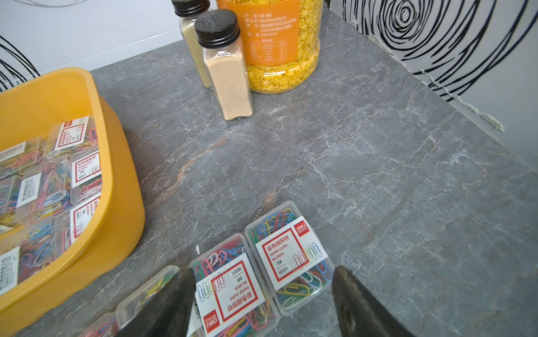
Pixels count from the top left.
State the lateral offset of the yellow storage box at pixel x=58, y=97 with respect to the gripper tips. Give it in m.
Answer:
Left: 0.264 m
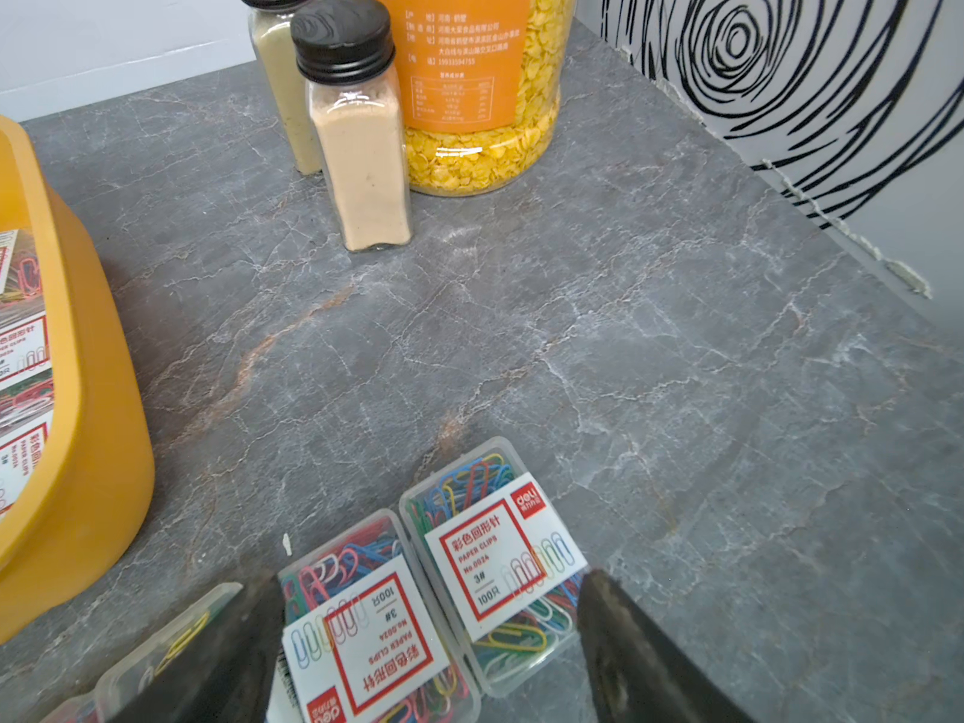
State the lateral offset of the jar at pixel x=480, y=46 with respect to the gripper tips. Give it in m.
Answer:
Right: 0.022 m
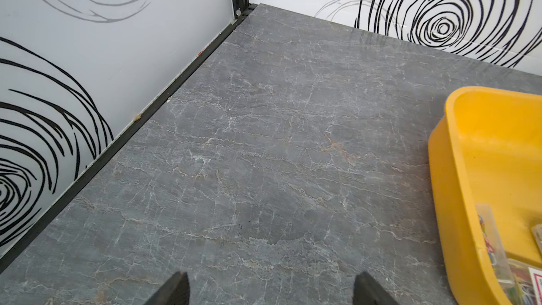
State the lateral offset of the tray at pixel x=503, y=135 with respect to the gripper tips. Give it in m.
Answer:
Right: 0.295 m
